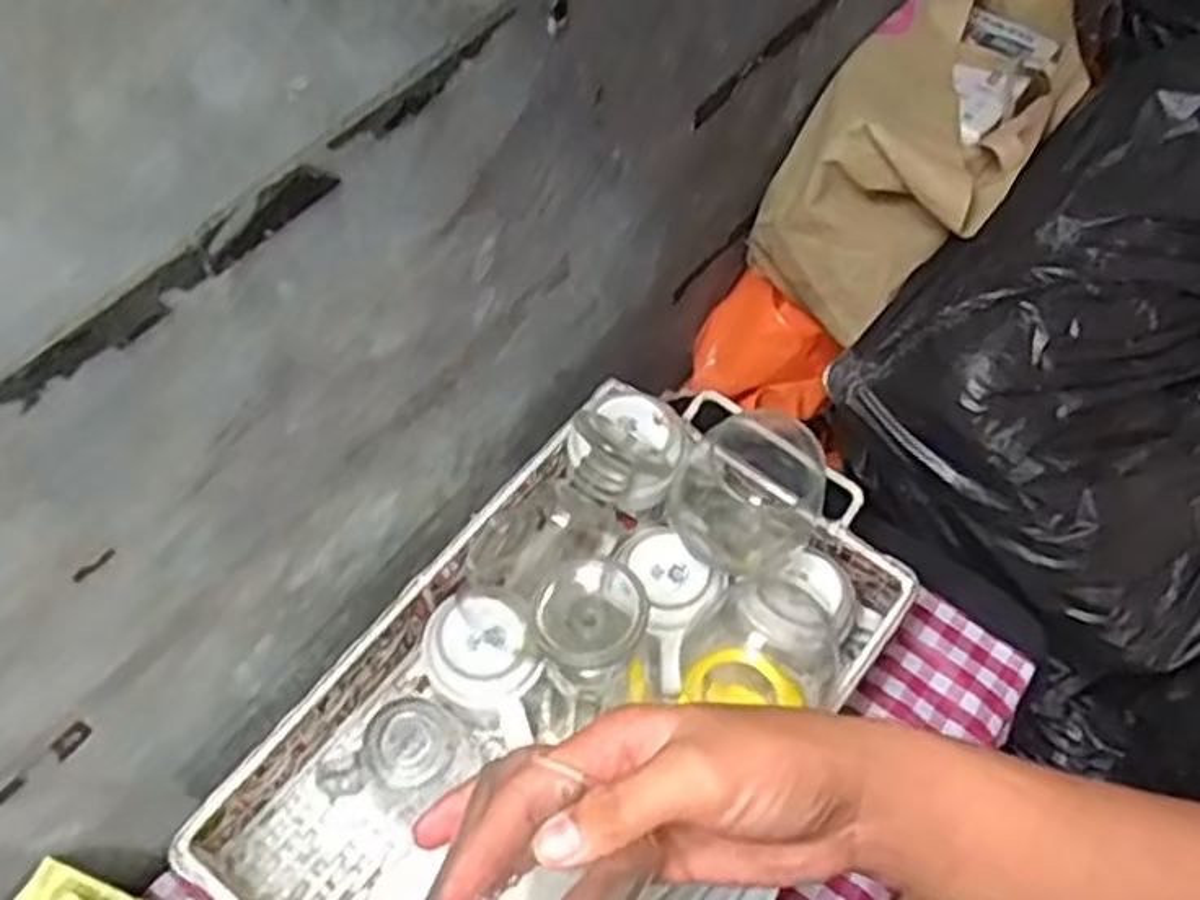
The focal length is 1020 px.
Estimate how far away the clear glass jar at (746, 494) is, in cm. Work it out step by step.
Edges: (750, 412), (749, 576)
True span ≈ 10.8 cm
Span in the image = √((750 − 749)² + (576 − 412)²) = 164 px
Depth = focal length × true span ÷ span in the image = 1020 × 10.8 ÷ 164 = 67.2 cm
